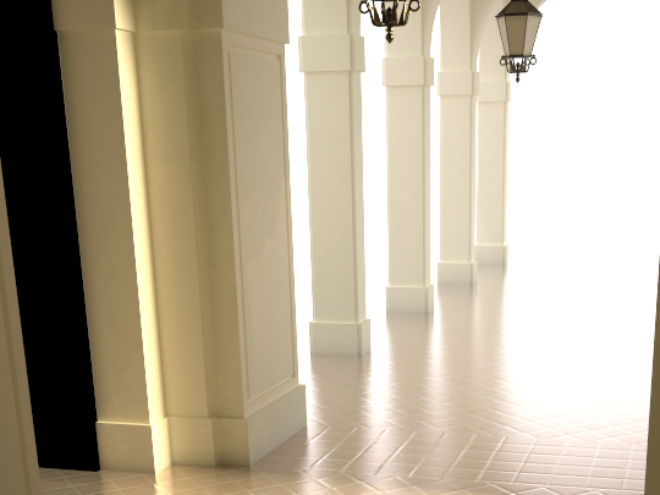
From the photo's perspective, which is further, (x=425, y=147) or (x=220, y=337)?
(x=425, y=147)

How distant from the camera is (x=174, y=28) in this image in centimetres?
911

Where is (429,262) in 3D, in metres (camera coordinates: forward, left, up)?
(18.34, -1.67, -0.25)

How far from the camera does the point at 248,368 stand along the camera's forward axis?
31.2 ft

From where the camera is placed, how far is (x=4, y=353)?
620 centimetres

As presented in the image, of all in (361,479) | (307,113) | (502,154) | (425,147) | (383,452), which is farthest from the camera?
(502,154)

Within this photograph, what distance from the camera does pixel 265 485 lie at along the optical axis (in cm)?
879

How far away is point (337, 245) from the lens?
14.5 m

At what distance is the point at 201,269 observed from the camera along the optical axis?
9.36 metres

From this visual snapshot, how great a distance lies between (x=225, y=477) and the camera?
907 centimetres

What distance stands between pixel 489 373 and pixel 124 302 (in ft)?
17.9

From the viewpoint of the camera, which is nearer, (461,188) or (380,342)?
(380,342)

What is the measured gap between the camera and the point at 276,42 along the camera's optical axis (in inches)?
404

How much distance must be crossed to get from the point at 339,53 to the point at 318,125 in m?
0.90

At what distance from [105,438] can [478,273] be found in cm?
1531

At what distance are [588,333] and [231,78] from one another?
27.5 ft

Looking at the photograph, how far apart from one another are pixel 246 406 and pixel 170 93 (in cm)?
263

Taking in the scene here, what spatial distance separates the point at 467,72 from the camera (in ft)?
70.3

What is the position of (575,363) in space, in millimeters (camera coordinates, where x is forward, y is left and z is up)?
(13593, -3129, -1440)

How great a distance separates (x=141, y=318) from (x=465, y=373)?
5.20 metres

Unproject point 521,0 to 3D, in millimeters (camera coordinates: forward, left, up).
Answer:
(11725, -1973, 2457)

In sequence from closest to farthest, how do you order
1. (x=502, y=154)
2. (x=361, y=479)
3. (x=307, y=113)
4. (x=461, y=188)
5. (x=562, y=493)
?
(x=562, y=493) → (x=361, y=479) → (x=307, y=113) → (x=461, y=188) → (x=502, y=154)

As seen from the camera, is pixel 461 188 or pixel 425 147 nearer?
pixel 425 147
